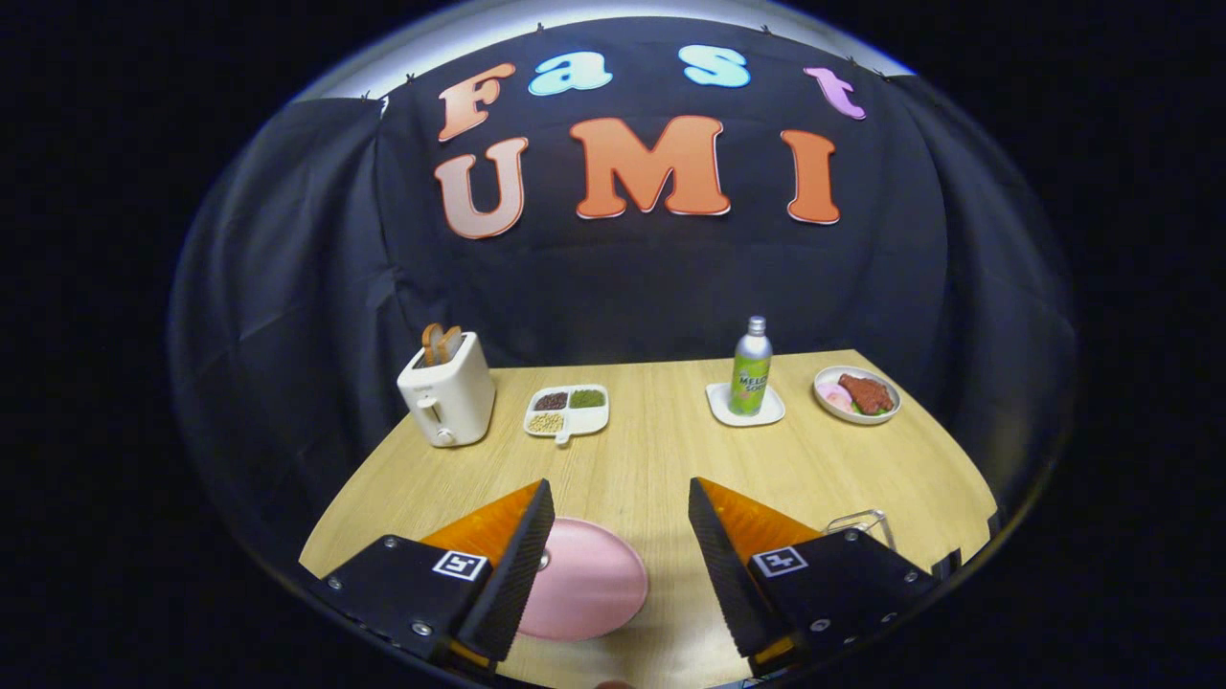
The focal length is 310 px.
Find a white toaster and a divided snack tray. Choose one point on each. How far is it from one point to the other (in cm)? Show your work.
White toaster: at (448, 388), depth ≈ 44.8 cm
Divided snack tray: at (585, 419), depth ≈ 56.0 cm
Gap across the image ≈ 22.4 cm
Depth gap = 56.0 - 44.8 = 11.2 cm
Distance = √(gap across the image² + depth gap²) = √(22.4² + 11.2²) = 25.0 cm
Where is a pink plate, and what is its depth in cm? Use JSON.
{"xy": [589, 587], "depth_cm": 25.1}
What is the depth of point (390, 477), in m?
0.408
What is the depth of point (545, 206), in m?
0.669
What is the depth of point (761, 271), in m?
0.686
